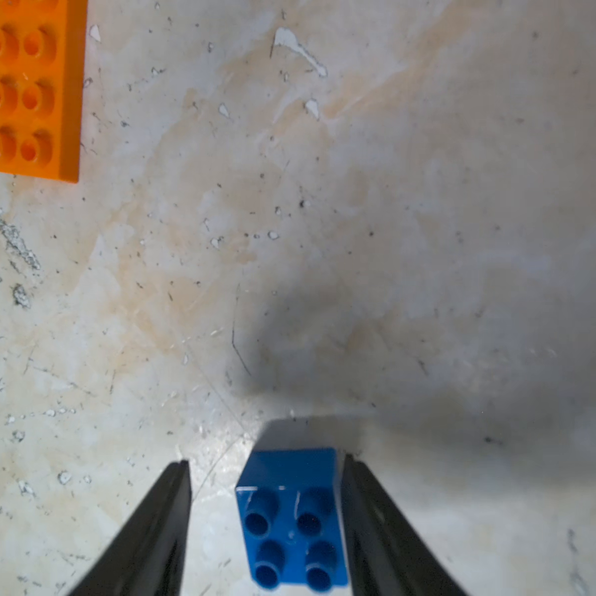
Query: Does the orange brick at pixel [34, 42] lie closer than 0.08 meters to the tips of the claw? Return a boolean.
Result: false
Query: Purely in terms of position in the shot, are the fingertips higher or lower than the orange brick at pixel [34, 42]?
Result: lower
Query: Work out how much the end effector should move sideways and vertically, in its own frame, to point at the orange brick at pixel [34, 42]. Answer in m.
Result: left by 0.077 meters, then up by 0.108 meters
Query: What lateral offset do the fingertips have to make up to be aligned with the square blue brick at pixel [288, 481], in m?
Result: right by 0.010 meters
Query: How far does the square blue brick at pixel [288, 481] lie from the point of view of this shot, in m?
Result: 0.102 meters
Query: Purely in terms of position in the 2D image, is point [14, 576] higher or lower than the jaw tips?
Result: lower
